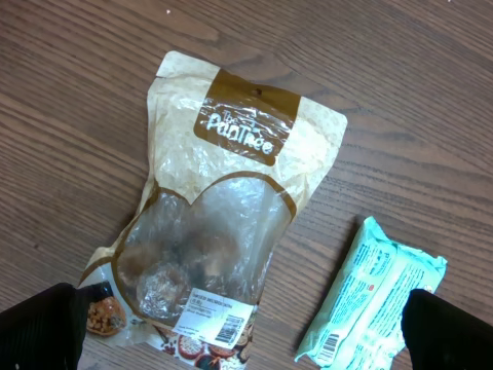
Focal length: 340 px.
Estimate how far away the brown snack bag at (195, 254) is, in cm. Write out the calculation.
Actual span ≈ 20.8 cm
Endpoints: (161, 349), (256, 86)
Span in the image = √((256 - 161)² + (349 - 86)²) = 280 px
Distance = focal length · actual span / span in the image = 340 · 20.8 / 280 = 25.3 cm
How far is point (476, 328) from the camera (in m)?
0.069
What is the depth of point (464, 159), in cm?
28.8
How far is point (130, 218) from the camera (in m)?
0.266
